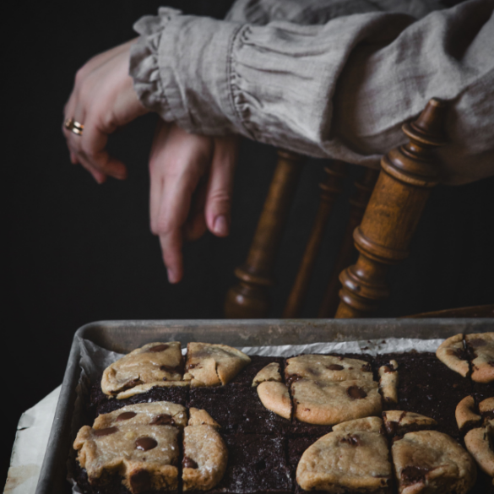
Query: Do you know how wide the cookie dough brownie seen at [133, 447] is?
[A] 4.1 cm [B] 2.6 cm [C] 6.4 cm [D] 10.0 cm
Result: [C]
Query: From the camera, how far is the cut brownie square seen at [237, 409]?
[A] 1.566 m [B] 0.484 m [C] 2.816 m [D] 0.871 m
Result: [B]
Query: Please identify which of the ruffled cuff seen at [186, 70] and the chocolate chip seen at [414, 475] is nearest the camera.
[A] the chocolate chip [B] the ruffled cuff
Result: [A]
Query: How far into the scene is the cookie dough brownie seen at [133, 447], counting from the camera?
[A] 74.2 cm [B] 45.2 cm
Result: [B]
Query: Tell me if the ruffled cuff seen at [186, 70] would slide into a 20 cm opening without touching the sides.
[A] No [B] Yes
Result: [B]
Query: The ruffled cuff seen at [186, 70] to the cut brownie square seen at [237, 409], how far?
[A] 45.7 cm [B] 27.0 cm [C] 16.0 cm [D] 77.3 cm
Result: [B]
